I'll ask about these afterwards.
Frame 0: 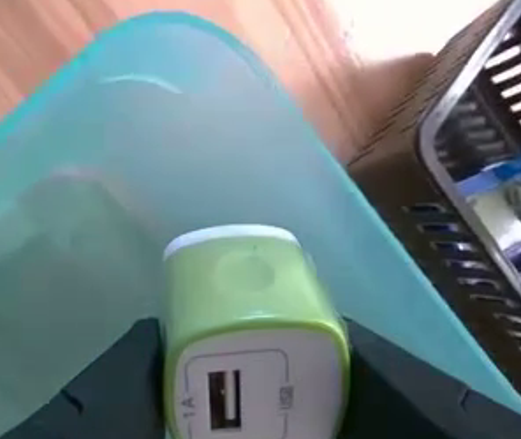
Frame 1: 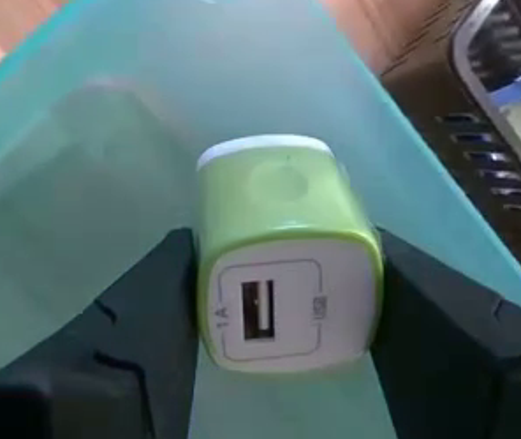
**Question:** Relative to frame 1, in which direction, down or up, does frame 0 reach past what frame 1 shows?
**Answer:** Up.

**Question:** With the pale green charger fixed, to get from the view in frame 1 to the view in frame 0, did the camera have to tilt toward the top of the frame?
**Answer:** Yes.

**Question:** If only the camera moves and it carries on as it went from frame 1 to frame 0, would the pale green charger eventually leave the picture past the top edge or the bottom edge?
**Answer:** The bottom edge.

